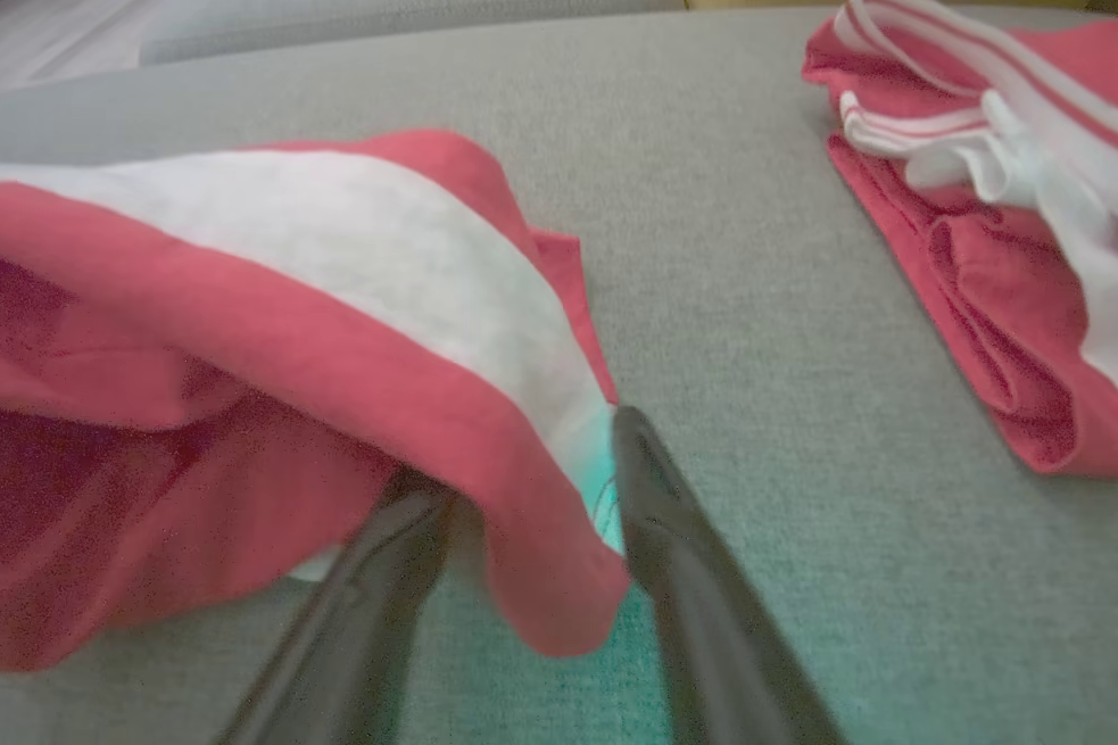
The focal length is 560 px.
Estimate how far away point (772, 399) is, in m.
0.15
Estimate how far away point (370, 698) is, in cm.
6.4
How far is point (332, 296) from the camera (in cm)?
9.9
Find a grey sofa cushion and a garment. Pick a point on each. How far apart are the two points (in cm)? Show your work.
Grey sofa cushion: at (1009, 606), depth ≈ 11.9 cm
Garment: at (140, 354), depth ≈ 10.4 cm
Offset across the image ≈ 18.7 cm
Depth offset = 11.9 - 10.4 = 1.5 cm
Total distance = √(offset across the image² + depth offset²) = √(18.7² + 1.5²) = 18.8 cm
